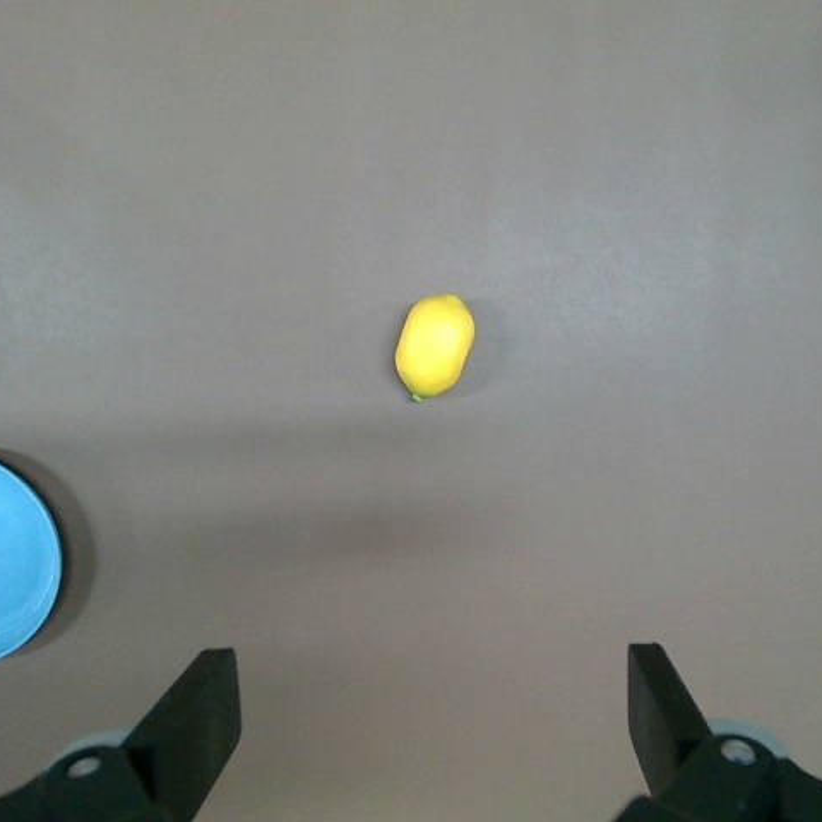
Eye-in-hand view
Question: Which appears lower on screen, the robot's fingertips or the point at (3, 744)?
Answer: the point at (3, 744)

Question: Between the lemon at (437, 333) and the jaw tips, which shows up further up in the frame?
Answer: the lemon at (437, 333)

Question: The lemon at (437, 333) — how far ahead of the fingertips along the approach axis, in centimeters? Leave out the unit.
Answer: 38.3

